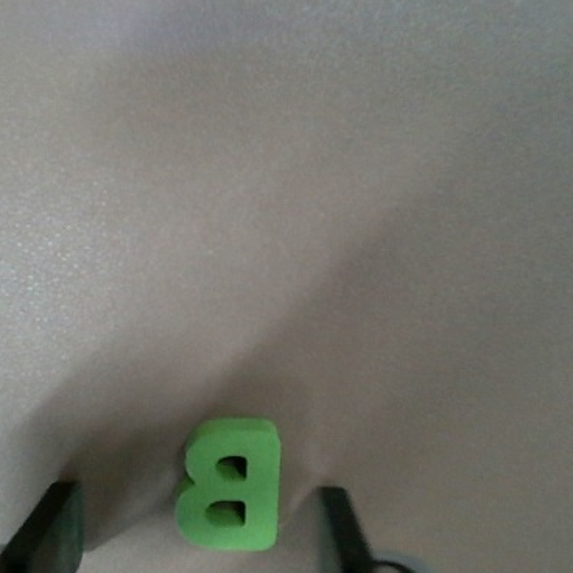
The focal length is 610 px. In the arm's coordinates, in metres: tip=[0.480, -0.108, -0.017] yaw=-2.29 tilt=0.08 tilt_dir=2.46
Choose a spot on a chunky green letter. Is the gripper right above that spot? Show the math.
Chunky green letter: pixel (229, 491)
Spot straight below the gripper: (199, 530)
Error right in the image ~ 0.009 m
Error up in the image ~ 0.020 m
Image right, in the arm's axes = (cos(yaw), sin(yaw)) = (cos(-2.29), sin(-2.29)) = (-0.659, -0.752)
Image up, in the arm's axes = (-sin(yaw), cos(yaw)) = (0.752, -0.659)
Move = error right * image right + error up * image up = 0.009 * (-0.659, -0.752) + 0.020 * (0.752, -0.659) = (0.009, -0.020) m
New position = tip + move = (0.480, -0.108) + (0.009, -0.020) = (0.489, -0.128) m
Distance to move = sqrt(0.009**2 + (-0.020)**2) = 0.022 m
Lined up (within 0.02 m)? 0.022 >= 0.02, so no
